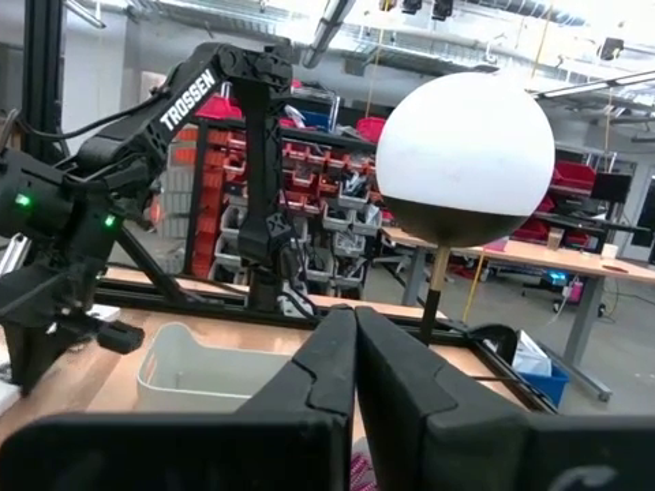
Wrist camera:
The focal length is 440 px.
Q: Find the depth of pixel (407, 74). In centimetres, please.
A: Roughly 483.4 centimetres from the viewpoint.
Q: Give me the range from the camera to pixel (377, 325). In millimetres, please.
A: Close to 90 millimetres.
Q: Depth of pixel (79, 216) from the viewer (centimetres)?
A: Looks like 41.2 centimetres.
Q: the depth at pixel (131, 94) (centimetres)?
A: Maybe 472.3 centimetres.
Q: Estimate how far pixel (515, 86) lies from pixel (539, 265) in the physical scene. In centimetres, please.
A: It's about 217.7 centimetres.
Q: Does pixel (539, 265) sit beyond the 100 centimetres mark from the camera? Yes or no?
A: Yes
